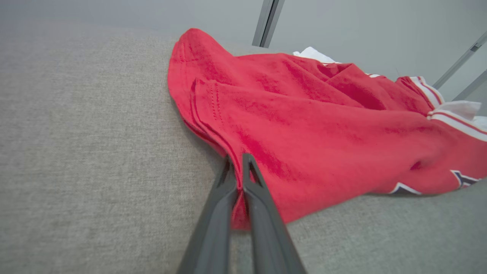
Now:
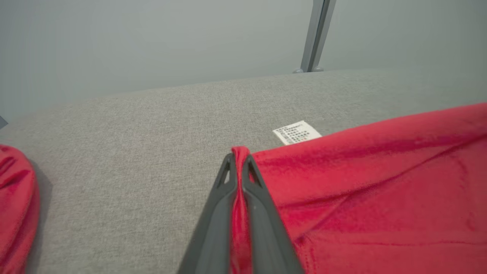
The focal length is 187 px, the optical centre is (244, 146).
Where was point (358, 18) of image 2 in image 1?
[305, 17]
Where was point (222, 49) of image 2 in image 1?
[172, 12]
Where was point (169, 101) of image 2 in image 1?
[92, 29]
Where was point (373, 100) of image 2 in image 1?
hidden
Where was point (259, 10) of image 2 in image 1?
out of view
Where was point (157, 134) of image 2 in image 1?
[65, 47]
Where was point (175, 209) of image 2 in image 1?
[58, 99]
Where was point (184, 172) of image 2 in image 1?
[82, 76]
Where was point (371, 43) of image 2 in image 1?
[314, 44]
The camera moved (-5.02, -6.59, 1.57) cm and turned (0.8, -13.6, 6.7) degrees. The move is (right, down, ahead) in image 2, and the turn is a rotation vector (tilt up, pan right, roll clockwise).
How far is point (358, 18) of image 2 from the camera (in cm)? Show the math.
Match in image 1: (305, 17)
Lens distortion: too large to triangulate
Depth by eye ≈ 52.0 cm
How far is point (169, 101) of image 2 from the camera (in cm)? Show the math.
Match in image 1: (92, 29)
Lens distortion: too large to triangulate
Depth by eye ≈ 25.9 cm
